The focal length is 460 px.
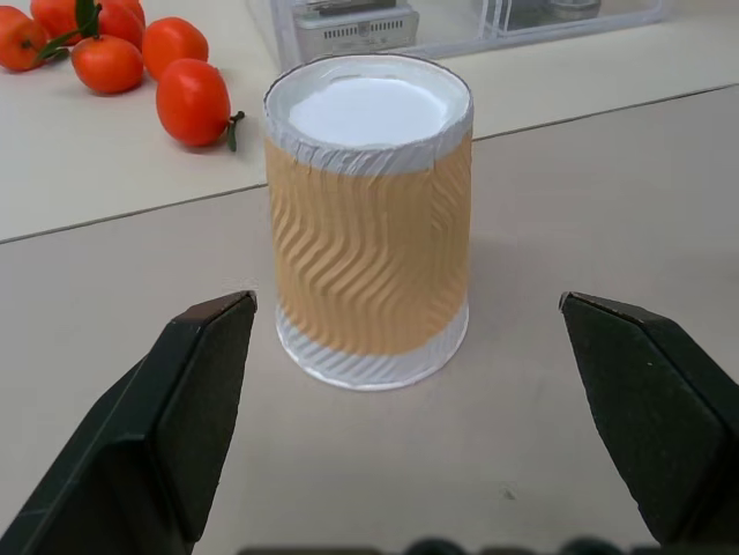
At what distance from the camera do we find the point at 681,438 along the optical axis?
0.065 meters

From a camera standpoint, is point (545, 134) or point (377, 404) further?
point (545, 134)

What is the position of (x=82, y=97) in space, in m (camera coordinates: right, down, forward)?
(-0.198, -0.125, 0.312)

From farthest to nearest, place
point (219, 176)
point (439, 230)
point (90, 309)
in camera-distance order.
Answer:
1. point (219, 176)
2. point (90, 309)
3. point (439, 230)

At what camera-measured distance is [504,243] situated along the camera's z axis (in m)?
0.203

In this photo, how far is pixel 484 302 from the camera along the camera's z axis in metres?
0.181

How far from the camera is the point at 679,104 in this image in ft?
0.935

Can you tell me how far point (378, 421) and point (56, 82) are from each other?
34.7cm

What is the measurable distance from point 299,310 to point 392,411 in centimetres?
4.5

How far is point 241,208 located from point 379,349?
0.375ft

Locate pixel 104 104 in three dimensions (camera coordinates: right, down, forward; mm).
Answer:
(-179, -117, 305)

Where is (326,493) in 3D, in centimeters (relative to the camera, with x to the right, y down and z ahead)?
(-1.3, 6.2, 13.2)

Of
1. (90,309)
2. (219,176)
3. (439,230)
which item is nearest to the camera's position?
(439,230)

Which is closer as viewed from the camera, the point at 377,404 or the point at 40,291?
the point at 377,404

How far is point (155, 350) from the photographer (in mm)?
71

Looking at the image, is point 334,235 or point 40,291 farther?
point 40,291

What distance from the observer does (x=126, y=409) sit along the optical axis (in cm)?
6.1

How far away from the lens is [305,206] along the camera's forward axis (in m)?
0.119

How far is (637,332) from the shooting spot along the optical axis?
0.248 feet

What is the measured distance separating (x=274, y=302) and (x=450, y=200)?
87mm

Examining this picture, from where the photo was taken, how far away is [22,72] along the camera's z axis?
0.341 metres

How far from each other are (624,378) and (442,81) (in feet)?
0.296

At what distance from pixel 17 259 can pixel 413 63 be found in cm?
19.5
